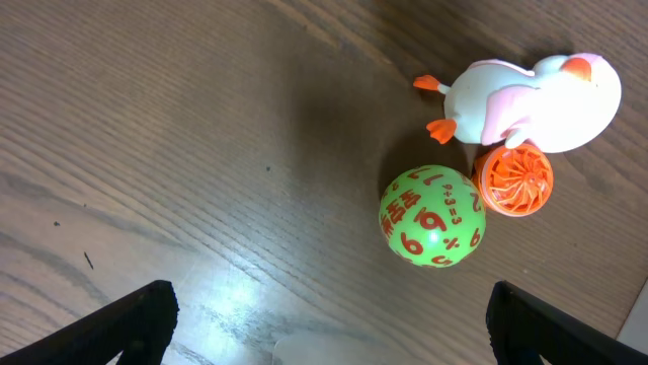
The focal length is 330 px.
If someone meant to list the green ball and the pink-hatted duck toy from left to right but mistakenly went right to left, which would they name first, the green ball or the pink-hatted duck toy? The pink-hatted duck toy
If a scanner read the photo column by column starting from the right, which would it reach first: the pink-hatted duck toy or the green ball? The pink-hatted duck toy
